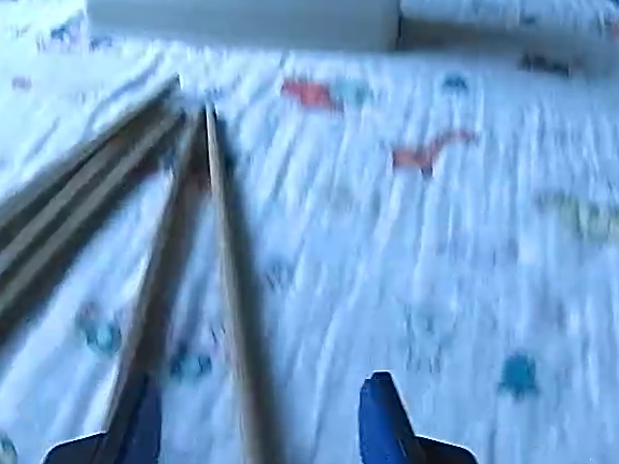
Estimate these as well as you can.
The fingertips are 0.057 m off the table.
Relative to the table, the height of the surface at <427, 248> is 0.000 m.
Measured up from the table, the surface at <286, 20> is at 0.018 m.
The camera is 0.172 m above the table.
